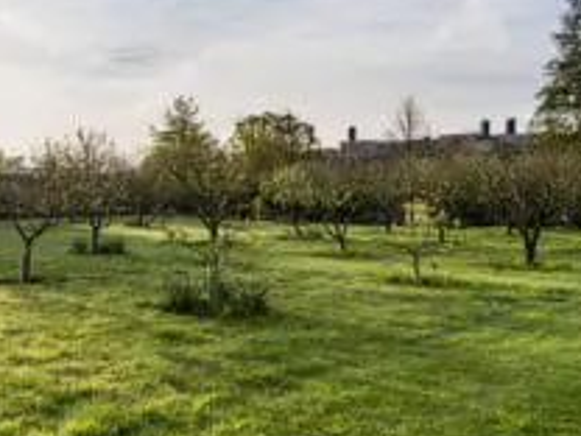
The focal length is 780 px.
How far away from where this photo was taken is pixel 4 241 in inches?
1049

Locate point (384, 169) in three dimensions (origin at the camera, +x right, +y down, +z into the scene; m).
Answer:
(3.88, -2.21, 37.96)

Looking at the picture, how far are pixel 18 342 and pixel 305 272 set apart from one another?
394 inches

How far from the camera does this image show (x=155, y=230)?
3488 centimetres

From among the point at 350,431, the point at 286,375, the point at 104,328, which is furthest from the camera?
the point at 104,328

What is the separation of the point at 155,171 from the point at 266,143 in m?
14.2

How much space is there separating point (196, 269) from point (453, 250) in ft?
37.6

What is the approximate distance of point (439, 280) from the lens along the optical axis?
56.9 ft

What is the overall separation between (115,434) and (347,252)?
18587 millimetres

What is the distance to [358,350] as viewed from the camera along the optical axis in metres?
9.99

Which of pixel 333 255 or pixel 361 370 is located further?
pixel 333 255

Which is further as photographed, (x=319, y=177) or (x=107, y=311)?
(x=319, y=177)

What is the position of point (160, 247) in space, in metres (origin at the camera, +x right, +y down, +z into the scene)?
(-4.18, 0.94, 24.99)

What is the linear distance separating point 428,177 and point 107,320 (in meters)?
24.9

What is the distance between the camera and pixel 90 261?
1975 centimetres

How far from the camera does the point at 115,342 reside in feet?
31.6

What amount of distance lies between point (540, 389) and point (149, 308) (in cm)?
587

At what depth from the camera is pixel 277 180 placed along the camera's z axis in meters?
31.2

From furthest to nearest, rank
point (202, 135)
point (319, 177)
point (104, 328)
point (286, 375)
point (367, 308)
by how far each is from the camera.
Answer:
point (202, 135) > point (319, 177) > point (367, 308) > point (104, 328) > point (286, 375)

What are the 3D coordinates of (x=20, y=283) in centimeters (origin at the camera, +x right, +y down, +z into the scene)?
(-535, 132, 1495)

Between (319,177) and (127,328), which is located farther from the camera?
(319,177)

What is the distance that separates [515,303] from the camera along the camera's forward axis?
14.8 metres

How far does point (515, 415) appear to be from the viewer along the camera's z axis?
25.0 ft
